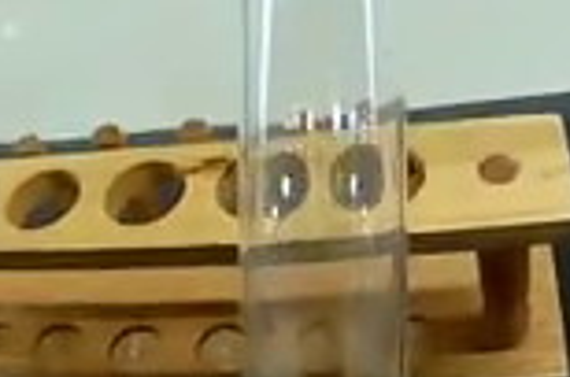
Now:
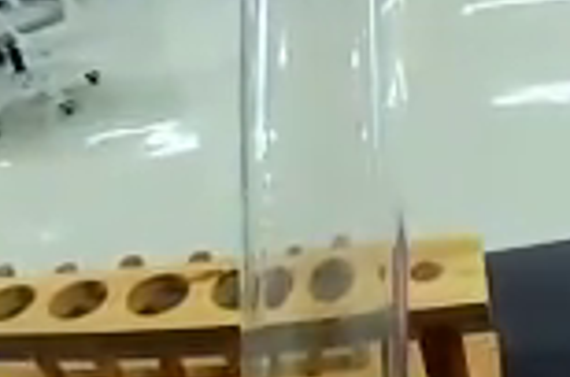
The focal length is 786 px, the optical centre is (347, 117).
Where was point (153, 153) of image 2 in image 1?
out of view
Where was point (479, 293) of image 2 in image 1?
[559, 201]
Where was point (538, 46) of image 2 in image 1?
out of view
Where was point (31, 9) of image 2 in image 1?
out of view
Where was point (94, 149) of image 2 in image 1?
out of view
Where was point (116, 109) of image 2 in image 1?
out of view
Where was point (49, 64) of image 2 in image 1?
out of view
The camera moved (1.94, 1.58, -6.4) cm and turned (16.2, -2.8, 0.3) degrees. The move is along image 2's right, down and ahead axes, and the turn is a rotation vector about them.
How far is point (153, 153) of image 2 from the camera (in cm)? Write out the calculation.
In image 1: out of view, so can't triangulate
Depth ≈ 256.9 cm
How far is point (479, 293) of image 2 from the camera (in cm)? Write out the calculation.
In image 1: (559, 201)
Lens distortion: too large to triangulate
Depth ≈ 21.8 cm
